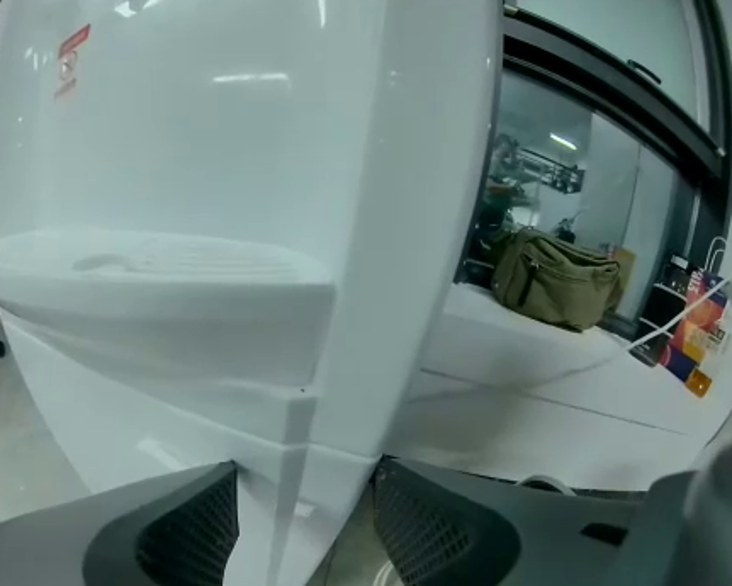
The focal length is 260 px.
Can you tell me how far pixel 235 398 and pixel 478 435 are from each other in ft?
1.565

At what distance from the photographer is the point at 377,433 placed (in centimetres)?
7.2

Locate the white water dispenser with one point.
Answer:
(223, 118)

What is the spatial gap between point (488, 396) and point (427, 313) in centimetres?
41.5

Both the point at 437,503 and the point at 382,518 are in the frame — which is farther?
the point at 382,518

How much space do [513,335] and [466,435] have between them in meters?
0.193

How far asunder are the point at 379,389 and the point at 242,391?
0.041 m

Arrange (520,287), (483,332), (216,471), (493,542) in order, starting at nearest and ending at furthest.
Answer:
(493,542) < (216,471) < (483,332) < (520,287)

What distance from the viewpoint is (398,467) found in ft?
0.249

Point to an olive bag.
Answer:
[554, 274]

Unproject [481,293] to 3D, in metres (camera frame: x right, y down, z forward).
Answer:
(0.257, -0.004, 0.573)

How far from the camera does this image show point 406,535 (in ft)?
0.203

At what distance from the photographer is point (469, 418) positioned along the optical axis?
406 millimetres

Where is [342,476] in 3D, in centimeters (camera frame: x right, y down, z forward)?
(-0.6, 6.4, 7.6)

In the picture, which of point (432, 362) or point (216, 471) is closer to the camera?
point (216, 471)

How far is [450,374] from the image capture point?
38.9 centimetres

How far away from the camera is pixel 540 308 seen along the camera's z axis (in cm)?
46.6

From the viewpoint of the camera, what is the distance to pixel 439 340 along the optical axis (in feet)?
1.236

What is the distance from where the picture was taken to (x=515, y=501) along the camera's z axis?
0.158 feet
